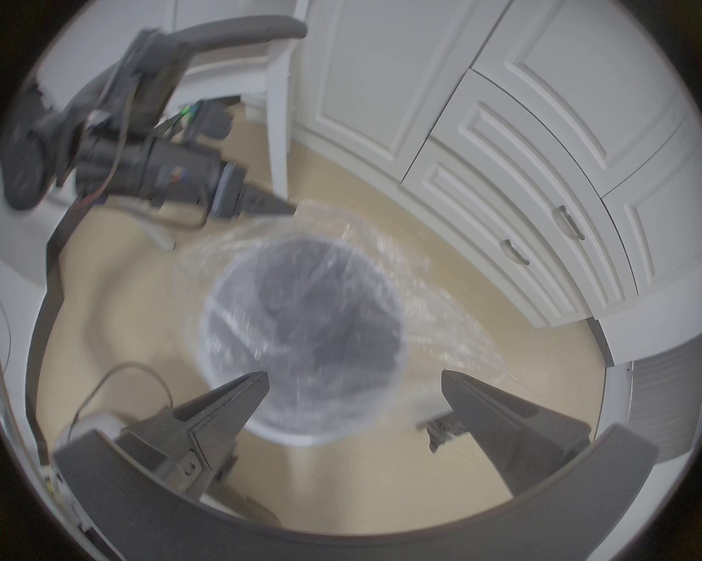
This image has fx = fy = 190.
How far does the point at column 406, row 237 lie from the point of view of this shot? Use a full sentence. The point at column 406, row 237 has a depth from the camera of 0.573 meters.
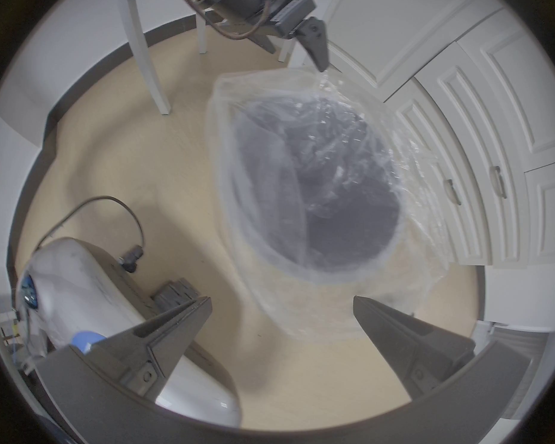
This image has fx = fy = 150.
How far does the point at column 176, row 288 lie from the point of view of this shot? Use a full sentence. The point at column 176, row 288 has a depth from the camera of 0.224 meters.
